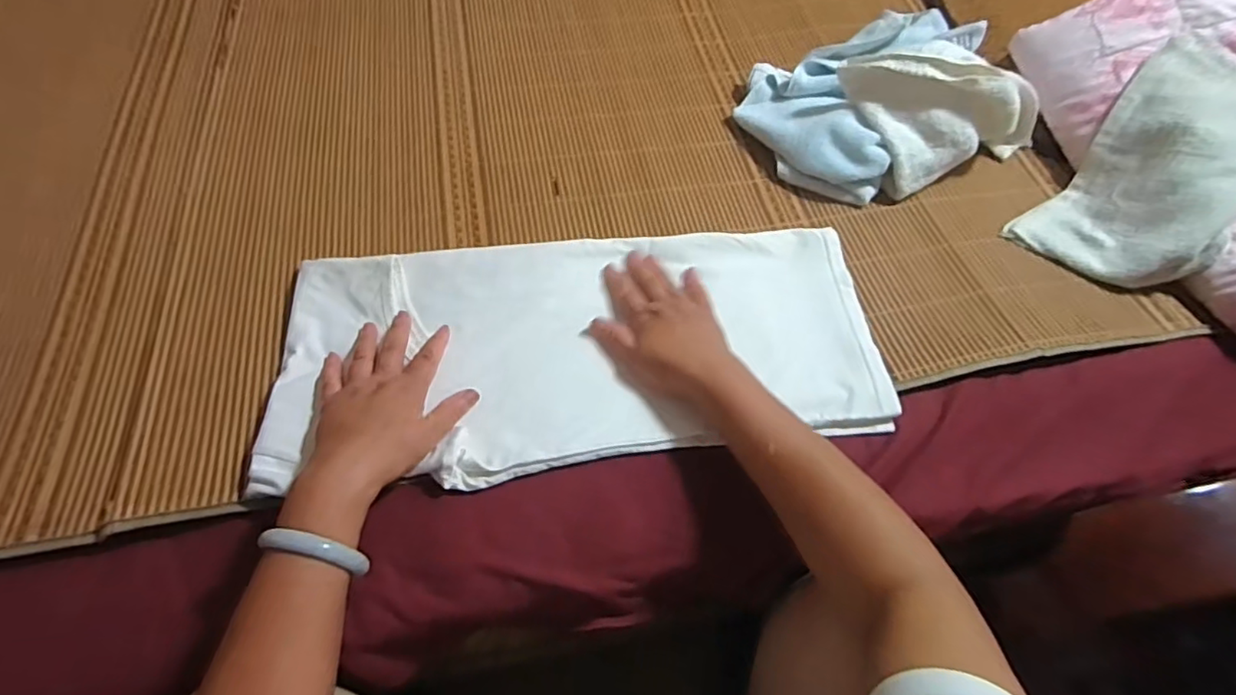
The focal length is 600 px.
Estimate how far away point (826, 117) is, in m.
0.649
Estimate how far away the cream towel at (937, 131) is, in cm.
67.7
